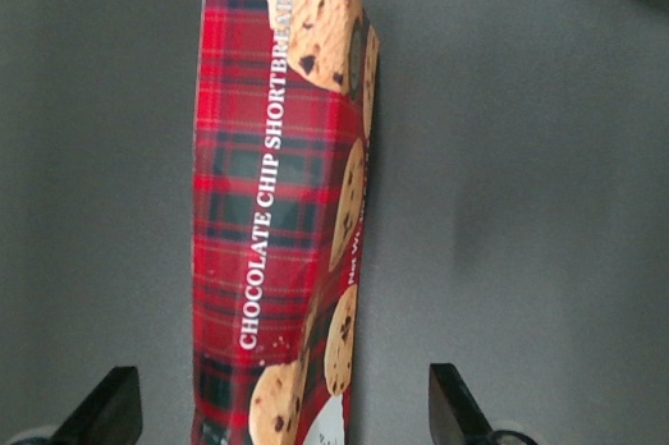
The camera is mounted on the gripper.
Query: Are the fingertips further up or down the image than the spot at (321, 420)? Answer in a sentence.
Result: The fingertips are further up in the image.
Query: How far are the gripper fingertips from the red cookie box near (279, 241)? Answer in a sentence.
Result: The gap from the gripper tips to the red cookie box near (279, 241) is around 5.5 centimeters.
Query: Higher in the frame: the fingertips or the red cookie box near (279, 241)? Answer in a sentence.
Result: The red cookie box near (279, 241) is higher in the frame.
